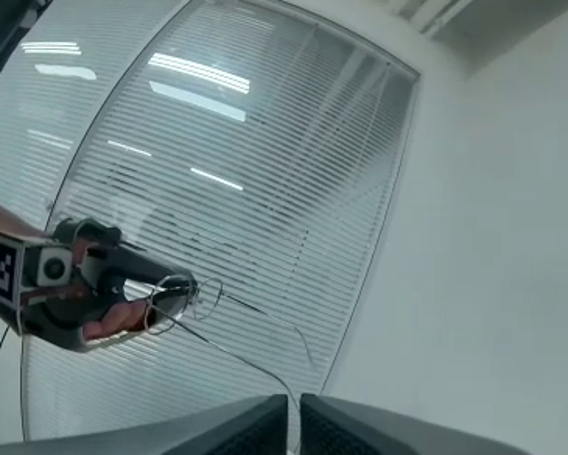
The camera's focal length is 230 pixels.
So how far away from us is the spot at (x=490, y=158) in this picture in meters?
Approximately 0.643 m.
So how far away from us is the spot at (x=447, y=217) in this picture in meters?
Approximately 0.701 m.
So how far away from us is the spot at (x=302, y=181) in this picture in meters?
Approximately 0.773 m.
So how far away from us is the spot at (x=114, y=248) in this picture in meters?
Approximately 0.203 m.
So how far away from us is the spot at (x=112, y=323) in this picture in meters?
Approximately 0.158 m.
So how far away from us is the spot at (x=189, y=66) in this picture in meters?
Approximately 0.766 m.
